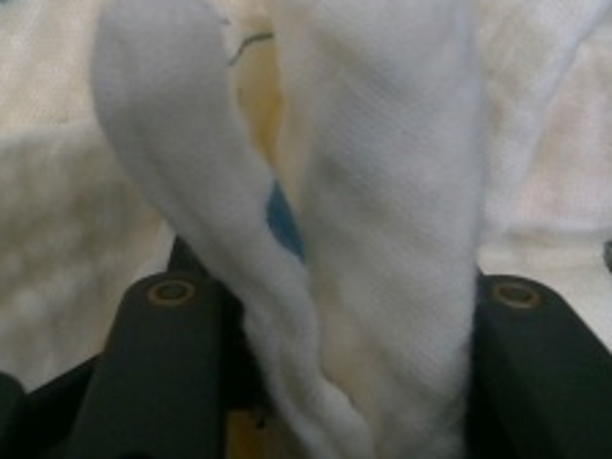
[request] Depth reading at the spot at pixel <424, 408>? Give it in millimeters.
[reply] 75
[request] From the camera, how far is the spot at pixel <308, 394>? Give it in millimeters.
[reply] 80
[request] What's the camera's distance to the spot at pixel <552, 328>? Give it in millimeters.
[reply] 74
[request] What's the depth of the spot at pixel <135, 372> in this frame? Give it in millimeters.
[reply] 64
